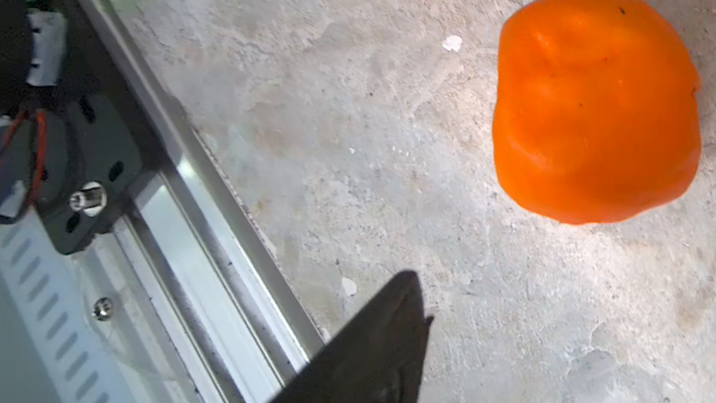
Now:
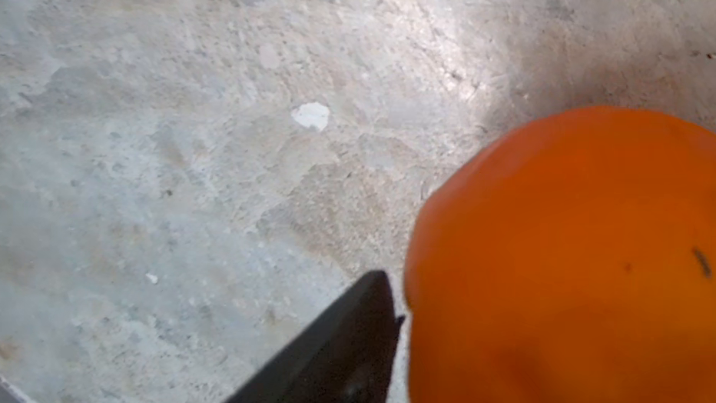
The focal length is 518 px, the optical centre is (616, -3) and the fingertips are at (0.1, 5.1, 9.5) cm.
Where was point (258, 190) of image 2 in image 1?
[418, 90]
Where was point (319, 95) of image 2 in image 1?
[457, 31]
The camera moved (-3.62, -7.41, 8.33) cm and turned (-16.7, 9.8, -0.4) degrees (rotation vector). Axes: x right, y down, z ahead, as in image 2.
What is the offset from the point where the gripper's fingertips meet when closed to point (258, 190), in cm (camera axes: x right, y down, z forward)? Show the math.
Same point in image 1: (418, 90)
Lens distortion: small
Without the rotation = (418, 90) rotated by (16.7, -9.8, 0.4) degrees = (310, -63)
Shift in y = -63 - 190 = -253 px
Pixels from centre = -63 - (-3) = -60 px
Depth = (focal length · move down - pixels from centre · move ahead) / shift = (518 · (-7.41) - (-60) · 8.33) / (-253) = (-3838.38 - (-499.8)) / (-253) = -3338.58 / (-253) = 13.2 cm
Right of the camera ≈ -9.1 cm
Down from the camera ≈ 4.5 cm
Offset = (right, down, depth) - fingertips = (-9.1, 4.5, 13.2) - (0.1, 5.1, 9.5) = (-9.2, -0.6, 3.7) cm
Between the fingers? no
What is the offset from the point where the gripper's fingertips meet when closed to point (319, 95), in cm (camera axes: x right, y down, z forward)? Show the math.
Same point in image 1: (457, 31)
Lens distortion: small
Without the rotation = (457, 31) rotated by (16.7, -9.8, 0.4) degrees = (348, -127)
Shift in y = -127 - 95 = -222 px
Pixels from centre = -127 - (-3) = -124 px
Depth = (focal length · move down - pixels from centre · move ahead) / shift = (518 · (-7.41) - (-124) · 8.33) / (-222) = (-3838.38 - (-1032.92)) / (-222) = -2805.46 / (-222) = 12.6 cm
Right of the camera ≈ -7.2 cm
Down from the camera ≈ 2.2 cm
Offset = (right, down, depth) - fingertips = (-7.2, 2.2, 12.6) - (0.1, 5.1, 9.5) = (-7.3, -2.9, 3.1) cm
Between the fingers? no
